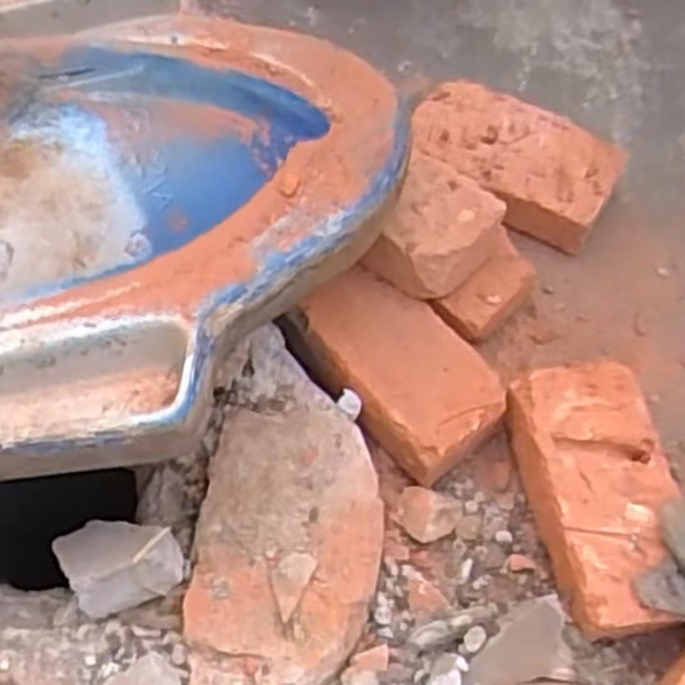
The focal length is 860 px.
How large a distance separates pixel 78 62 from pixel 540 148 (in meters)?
0.340

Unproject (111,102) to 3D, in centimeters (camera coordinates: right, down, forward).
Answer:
(-12.8, -13.3, 47.6)

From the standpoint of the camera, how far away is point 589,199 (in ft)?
2.074

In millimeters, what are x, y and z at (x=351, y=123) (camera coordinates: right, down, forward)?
(6, -133, 525)

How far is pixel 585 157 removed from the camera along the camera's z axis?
647 mm

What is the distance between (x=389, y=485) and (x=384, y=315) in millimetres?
111

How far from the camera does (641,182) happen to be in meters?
0.699

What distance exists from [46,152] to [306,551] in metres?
0.261

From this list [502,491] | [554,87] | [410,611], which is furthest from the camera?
[554,87]

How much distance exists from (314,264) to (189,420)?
0.393ft

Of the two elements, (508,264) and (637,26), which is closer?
(508,264)

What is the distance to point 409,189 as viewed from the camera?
0.580 metres

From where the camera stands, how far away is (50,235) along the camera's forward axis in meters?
0.456

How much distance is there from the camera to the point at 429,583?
0.523 metres

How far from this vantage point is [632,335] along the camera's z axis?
624 mm

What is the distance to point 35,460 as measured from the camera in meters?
0.421

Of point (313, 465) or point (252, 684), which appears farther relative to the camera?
point (313, 465)

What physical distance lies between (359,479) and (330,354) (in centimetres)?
8.7

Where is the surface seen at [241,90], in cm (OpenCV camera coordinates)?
(-5.8, -14.5, 49.5)

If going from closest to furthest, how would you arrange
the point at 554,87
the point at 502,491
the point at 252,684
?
the point at 252,684
the point at 502,491
the point at 554,87

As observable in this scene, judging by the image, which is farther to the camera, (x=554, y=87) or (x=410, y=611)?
(x=554, y=87)

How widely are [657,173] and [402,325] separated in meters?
0.287

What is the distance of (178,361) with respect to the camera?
458 mm
